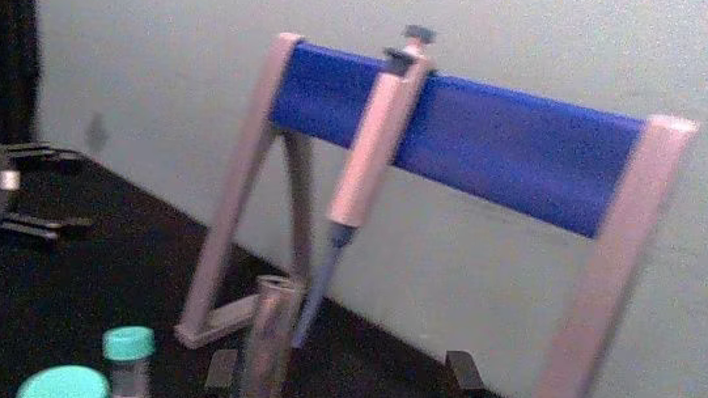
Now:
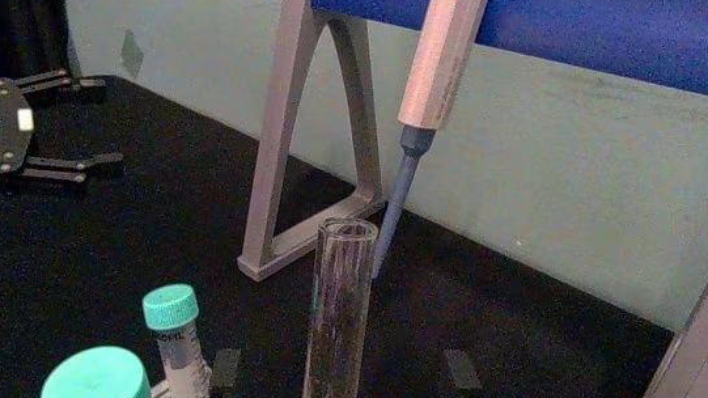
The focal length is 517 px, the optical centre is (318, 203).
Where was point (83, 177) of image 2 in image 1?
[53, 235]
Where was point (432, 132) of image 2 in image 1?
[354, 229]
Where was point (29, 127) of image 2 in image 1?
[11, 187]
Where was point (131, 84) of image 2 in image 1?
[94, 162]
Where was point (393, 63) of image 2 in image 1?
[332, 173]
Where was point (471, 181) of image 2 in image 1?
[389, 279]
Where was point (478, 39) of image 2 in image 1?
[394, 163]
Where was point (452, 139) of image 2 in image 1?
[371, 242]
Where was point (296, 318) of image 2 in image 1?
hidden
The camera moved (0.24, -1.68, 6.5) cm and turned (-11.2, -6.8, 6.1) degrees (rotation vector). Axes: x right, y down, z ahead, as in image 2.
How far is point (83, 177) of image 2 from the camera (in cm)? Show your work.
Match in image 1: (53, 235)
Lens distortion: small
Without the rotation = (53, 235) rotated by (11.2, 6.8, -6.1) degrees = (125, 158)
Disparity in x = 125 - 83 = 42 px
Pixels from centre = 125 - 318 = -193 px
Depth = (focal length * move right - pixels from centre * move ahead) / disparity = (517 * 0.24 - (-193) * 6.5) / 42 = (124.08 - (-1254.5)) / 42 = 1378.58 / 42 = 32.8 cm
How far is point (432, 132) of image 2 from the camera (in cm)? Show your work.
Match in image 1: (354, 229)
Lens distortion: small
Without the rotation = (354, 229) rotated by (11.2, 6.8, -6.1) degrees = (414, 120)
Disparity in x = 414 - 432 = -18 px
Pixels from centre = 414 - 318 = 96 px
Depth = (focal length * move right - pixels from centre * move ahead) / disparity = (517 * 0.24 - 96 * 6.5) / (-18) = (124.08 - 624) / (-18) = -499.92 / (-18) = 27.8 cm
